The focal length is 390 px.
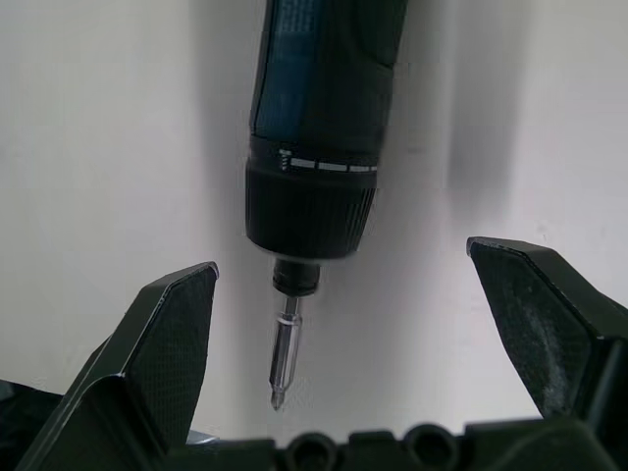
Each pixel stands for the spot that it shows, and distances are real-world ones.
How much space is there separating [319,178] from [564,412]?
0.247 ft

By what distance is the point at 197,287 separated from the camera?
91 mm

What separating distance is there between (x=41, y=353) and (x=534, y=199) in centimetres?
23.8

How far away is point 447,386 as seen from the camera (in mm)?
146

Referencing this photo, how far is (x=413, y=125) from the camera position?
129mm

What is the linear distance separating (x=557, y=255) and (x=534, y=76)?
7.0cm

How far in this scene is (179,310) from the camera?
3.09 inches

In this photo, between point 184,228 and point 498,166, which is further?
point 184,228

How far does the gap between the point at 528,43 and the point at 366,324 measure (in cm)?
10.8

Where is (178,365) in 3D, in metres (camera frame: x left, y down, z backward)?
(0.027, 0.026, -0.075)

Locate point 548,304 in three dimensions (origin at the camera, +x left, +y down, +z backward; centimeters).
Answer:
(-4.3, 1.3, -6.9)

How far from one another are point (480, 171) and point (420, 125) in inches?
0.99

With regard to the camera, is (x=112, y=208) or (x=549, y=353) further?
(x=112, y=208)

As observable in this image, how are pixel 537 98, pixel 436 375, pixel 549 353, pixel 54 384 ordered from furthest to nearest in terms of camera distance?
pixel 54 384
pixel 436 375
pixel 537 98
pixel 549 353

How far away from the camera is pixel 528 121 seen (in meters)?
0.12

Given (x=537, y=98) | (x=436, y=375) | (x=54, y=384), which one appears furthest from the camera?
(x=54, y=384)

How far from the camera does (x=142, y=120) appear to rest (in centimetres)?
15.3

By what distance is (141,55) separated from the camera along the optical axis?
0.15 m

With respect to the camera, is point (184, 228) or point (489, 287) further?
point (184, 228)

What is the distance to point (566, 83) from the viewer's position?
0.380 ft

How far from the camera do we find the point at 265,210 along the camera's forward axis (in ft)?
0.36

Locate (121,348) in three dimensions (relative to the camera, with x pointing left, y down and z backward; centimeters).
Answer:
(3.2, 1.9, -6.3)

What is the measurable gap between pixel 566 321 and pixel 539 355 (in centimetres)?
1.1
